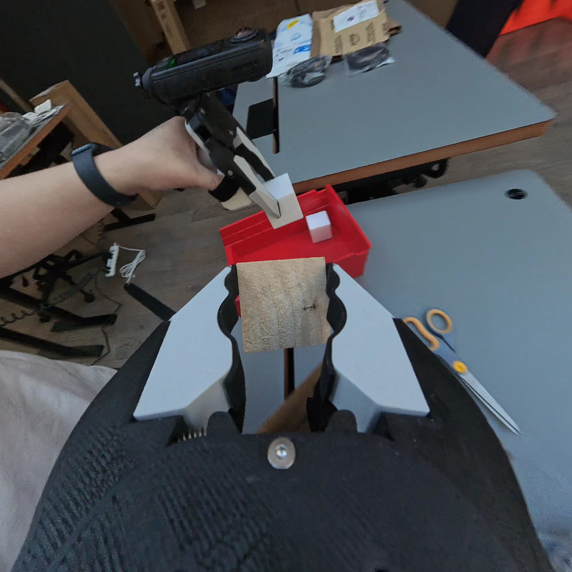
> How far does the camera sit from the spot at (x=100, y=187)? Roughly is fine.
25 centimetres
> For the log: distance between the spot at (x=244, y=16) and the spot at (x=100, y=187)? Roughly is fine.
344 centimetres
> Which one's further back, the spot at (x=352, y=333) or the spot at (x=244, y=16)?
The spot at (x=244, y=16)
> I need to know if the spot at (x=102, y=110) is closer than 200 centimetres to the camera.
No
